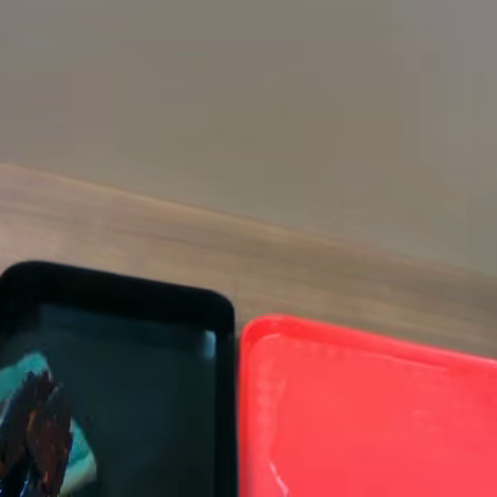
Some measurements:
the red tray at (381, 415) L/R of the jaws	right
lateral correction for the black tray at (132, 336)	left
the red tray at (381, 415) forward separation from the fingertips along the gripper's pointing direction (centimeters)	22.6
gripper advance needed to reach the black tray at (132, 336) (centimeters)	24.6
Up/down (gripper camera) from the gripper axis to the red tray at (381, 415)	down
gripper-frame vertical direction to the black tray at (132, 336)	down
